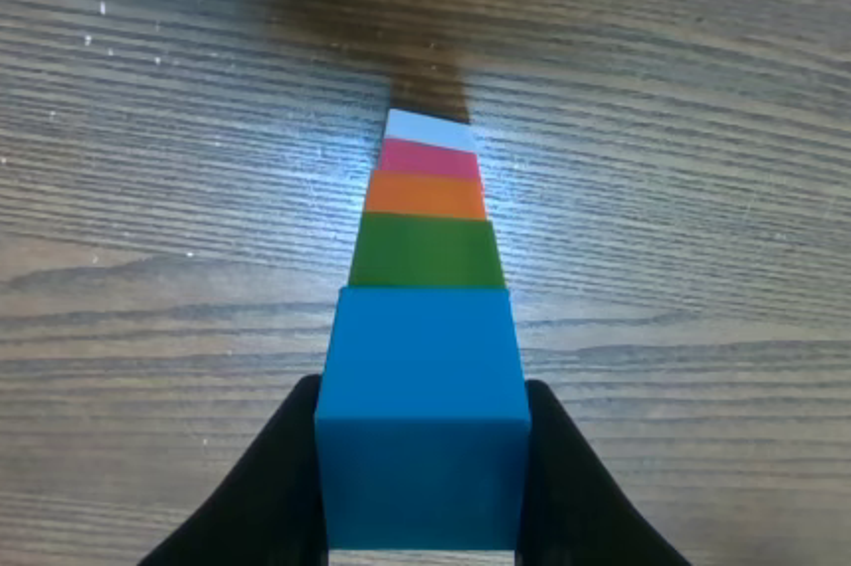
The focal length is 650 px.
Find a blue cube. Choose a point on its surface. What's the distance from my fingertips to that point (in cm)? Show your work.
Where the fingertips would meet: at (420, 415), depth ≈ 9.9 cm
Blue cube: at (424, 418), depth ≈ 8.2 cm
Ahead = object depth - fingertip depth = 8.2 - 9.9 = -1.7 cm
Right of the fingertips ≈ 0.0 cm
Down from the fingertips ≈ -0.5 cm
Distance = √(ahead² + right² + down²) = √((-1.7)² + 0.0² + (-0.5)²) = 1.8 cm
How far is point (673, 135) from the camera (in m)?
0.201
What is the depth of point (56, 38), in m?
0.190
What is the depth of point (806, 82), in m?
0.194
